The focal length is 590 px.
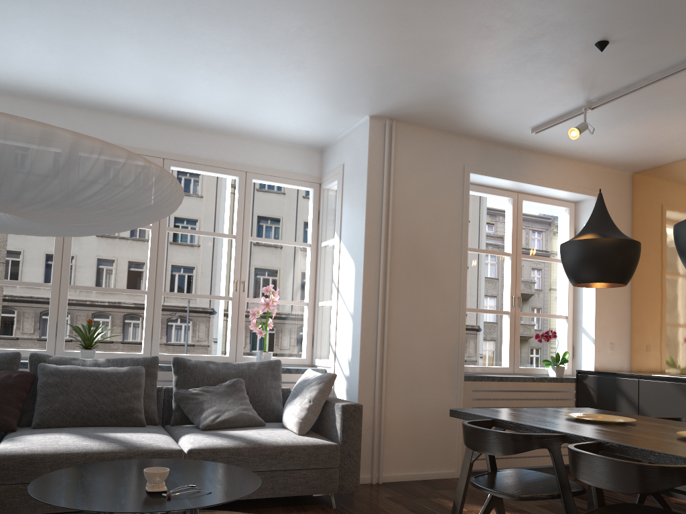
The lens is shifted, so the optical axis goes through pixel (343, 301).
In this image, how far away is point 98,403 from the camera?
3.75 metres

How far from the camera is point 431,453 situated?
4.65m

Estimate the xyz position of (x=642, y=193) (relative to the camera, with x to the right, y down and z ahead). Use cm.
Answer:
(283, -103, 561)

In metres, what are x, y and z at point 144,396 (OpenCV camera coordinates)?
(-1.35, 0.65, 4.02)

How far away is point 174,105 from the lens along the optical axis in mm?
4522

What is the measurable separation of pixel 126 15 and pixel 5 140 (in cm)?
194

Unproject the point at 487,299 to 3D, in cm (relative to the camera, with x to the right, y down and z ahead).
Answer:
(1412, -20, 5793)

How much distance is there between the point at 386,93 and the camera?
13.6ft

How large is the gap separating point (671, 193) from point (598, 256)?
9.37ft

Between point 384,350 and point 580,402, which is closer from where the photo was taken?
point 384,350

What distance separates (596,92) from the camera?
398 cm

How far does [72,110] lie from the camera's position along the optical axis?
457cm

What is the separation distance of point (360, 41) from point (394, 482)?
10.1ft

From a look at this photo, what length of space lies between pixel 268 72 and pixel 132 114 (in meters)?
1.46

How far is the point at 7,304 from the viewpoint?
54.0 metres

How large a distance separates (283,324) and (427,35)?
170 ft

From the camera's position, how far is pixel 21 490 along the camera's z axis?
2978 millimetres

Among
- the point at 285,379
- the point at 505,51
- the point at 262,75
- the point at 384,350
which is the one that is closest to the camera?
the point at 505,51

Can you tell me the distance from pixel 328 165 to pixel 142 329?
54.1m

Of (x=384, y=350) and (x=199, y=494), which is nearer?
(x=199, y=494)

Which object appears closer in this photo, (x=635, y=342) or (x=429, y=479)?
(x=429, y=479)

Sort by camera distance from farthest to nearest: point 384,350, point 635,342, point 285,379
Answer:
1. point 635,342
2. point 285,379
3. point 384,350

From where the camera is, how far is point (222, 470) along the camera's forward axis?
2.52 meters
